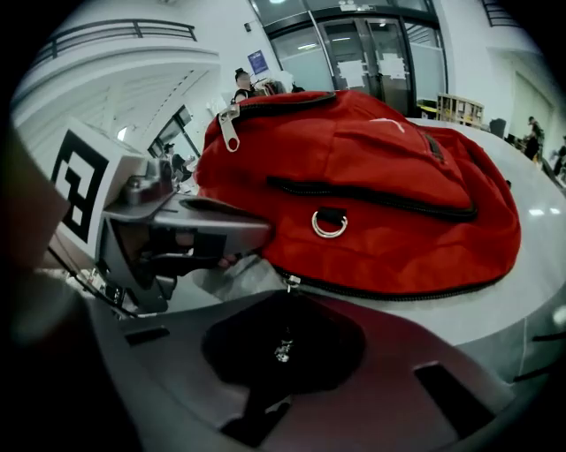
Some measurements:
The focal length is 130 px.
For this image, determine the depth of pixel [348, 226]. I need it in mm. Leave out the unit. 113
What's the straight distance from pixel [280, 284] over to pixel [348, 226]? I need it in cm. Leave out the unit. 8
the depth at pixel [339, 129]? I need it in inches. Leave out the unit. 4
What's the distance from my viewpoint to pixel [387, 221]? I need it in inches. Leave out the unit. 4
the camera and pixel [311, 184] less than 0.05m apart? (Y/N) N.
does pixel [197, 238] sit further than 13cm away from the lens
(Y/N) N.
